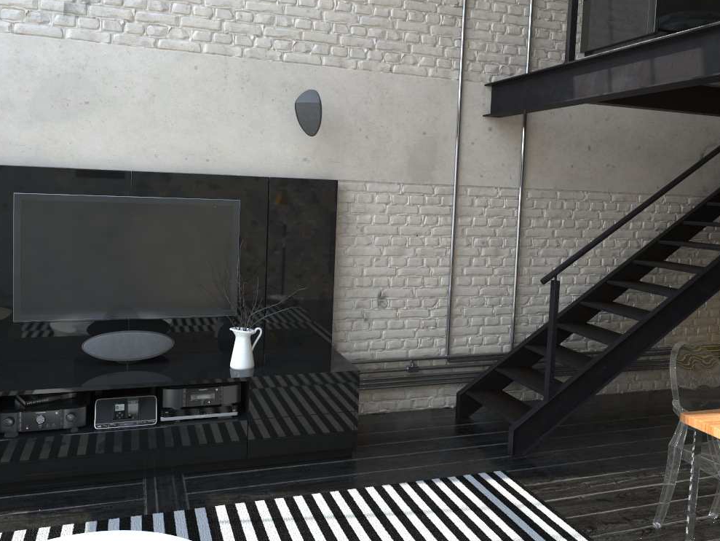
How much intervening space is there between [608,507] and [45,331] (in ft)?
11.2

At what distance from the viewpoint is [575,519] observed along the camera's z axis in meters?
3.45

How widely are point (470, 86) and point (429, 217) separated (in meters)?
1.04

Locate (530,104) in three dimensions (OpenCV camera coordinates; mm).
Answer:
(1174, -1140, 4380)

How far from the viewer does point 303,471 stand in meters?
3.88

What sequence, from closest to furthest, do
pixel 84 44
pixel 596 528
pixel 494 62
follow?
pixel 596 528
pixel 84 44
pixel 494 62

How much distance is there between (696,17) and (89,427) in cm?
402

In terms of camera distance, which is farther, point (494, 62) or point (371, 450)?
point (494, 62)

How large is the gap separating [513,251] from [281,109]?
2.13m

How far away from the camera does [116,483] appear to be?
364cm

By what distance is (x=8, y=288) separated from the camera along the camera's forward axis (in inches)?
152

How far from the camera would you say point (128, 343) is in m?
3.89

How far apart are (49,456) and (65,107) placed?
2.03 m

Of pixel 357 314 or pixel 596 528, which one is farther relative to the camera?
pixel 357 314

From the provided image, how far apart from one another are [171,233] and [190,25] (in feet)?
4.44

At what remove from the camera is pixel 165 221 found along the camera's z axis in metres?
4.04

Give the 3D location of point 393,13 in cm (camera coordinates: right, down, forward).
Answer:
(24, -184, 451)

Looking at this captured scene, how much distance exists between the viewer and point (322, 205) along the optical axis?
4435 mm

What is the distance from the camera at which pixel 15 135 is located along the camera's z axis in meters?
3.83

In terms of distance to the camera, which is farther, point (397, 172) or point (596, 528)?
point (397, 172)

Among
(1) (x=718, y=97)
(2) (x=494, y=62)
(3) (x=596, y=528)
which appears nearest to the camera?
(3) (x=596, y=528)

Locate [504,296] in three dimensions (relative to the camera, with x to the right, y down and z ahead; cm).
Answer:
(115, 20, 514)

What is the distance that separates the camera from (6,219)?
12.5 feet
